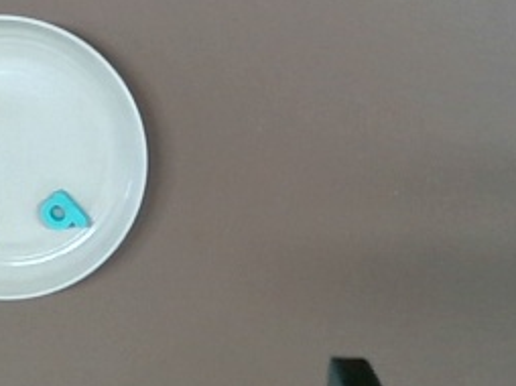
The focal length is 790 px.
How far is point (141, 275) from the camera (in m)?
0.571
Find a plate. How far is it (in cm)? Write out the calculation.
Position in the image: (49, 157)
Edges: (3, 17), (3, 299)
Apparent size = 299 - 17 = 282 px
Physical size ≈ 20.0 cm
Depth = focal length · physical size / apparent size = 790 · 20.0 / 282 = 56.0 cm
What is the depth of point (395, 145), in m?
0.554
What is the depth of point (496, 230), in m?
0.559
